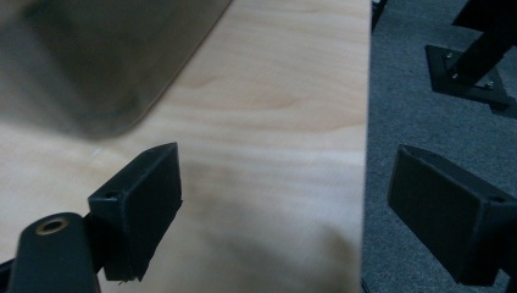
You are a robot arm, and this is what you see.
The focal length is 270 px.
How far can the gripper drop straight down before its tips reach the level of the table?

The drop is 1.8 centimetres.

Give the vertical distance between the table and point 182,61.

It's 0.0 centimetres up.

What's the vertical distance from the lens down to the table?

It's 11.6 centimetres up.

